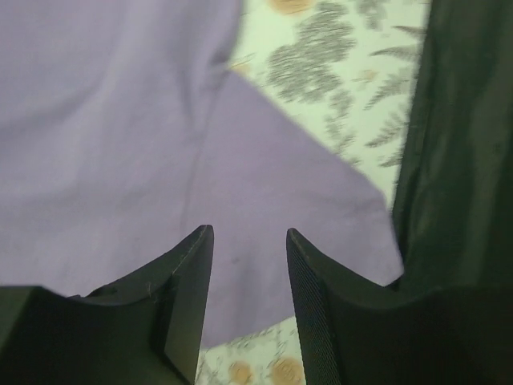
Along the line the hand is pointing, how far ahead of the fingertips does the lavender cloth seen at (134,143) lie?
(A) 12 cm (B) 22 cm

A

Must the jaws be moved left so they line up with the lavender cloth seen at (134,143)?
(A) Yes (B) No

A

